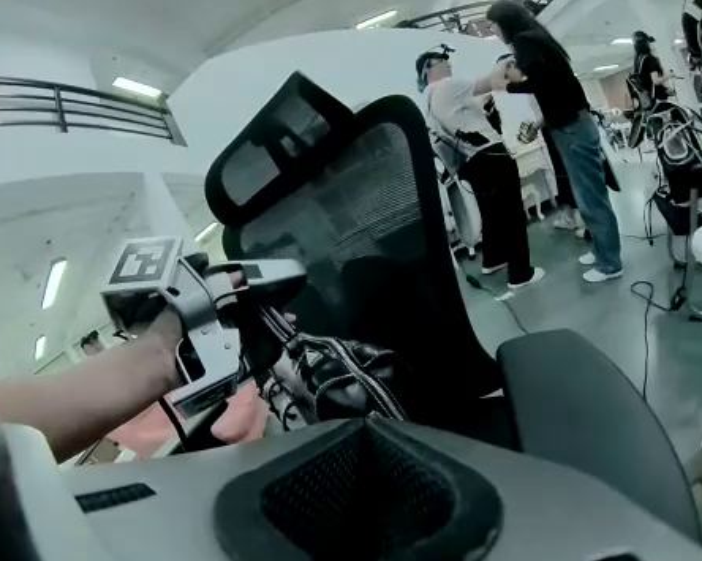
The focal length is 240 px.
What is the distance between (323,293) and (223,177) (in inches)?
12.30

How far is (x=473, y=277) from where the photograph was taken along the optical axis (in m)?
1.811

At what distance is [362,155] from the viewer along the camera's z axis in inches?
14.14

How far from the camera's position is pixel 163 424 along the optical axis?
0.880 m

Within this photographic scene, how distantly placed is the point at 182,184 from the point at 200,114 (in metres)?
0.855

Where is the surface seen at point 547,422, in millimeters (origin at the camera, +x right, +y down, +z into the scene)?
(112, 80, 97)

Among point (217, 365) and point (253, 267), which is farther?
point (253, 267)

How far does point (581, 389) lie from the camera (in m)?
0.100

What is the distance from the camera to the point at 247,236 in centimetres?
49.6

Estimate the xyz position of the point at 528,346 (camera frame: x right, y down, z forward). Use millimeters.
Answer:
(144, 52, 160)

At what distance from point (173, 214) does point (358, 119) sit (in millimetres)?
2289

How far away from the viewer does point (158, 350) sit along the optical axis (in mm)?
154

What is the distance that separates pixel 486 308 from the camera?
4.616ft

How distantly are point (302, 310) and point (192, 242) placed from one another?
2073 mm

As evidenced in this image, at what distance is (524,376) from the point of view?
13.7 centimetres

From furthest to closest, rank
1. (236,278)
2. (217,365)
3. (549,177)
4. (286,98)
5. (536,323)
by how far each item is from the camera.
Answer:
(549,177) → (536,323) → (286,98) → (236,278) → (217,365)

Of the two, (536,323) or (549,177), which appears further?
(549,177)

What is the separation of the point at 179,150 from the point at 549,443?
340.3 cm

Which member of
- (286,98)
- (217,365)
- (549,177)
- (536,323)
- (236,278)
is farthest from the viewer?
(549,177)

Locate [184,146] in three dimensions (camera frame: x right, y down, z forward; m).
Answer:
(-1.997, -1.625, 2.392)

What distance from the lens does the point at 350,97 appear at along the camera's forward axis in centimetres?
204.9

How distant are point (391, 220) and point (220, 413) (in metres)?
0.460

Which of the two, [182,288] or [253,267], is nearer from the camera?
[182,288]
